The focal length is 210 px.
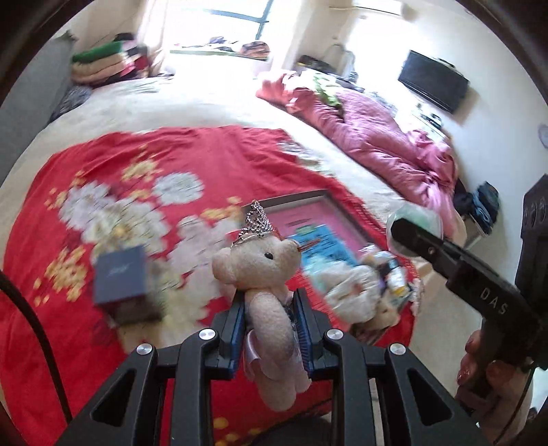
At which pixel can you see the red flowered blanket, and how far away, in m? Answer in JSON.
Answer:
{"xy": [102, 191], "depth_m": 0.327}

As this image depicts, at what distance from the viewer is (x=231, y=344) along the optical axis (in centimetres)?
7.4

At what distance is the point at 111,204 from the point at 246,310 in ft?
1.262

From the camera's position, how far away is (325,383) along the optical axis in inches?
9.37

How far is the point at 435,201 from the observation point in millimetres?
614

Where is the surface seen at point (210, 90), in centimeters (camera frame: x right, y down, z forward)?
(-35.2, -84.8, 94.0)

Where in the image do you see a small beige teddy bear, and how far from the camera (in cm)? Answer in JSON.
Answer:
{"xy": [263, 274], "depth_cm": 10.6}

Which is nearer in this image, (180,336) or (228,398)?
(228,398)

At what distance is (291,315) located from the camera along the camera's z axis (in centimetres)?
10.6

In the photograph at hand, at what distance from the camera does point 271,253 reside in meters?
0.112

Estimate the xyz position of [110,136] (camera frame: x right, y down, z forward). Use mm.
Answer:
(-448, -288, 400)

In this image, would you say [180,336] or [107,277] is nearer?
[107,277]

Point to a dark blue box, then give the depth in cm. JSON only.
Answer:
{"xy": [120, 274], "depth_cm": 19.4}

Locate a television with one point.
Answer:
(433, 80)

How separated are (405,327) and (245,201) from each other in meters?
0.405

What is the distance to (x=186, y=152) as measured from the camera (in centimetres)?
47.4

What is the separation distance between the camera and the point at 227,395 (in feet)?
0.640

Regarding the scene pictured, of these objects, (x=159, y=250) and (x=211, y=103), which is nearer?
(x=159, y=250)

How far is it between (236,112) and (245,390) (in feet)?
2.969

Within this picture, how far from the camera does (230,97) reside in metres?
0.906

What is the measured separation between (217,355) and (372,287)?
0.858ft
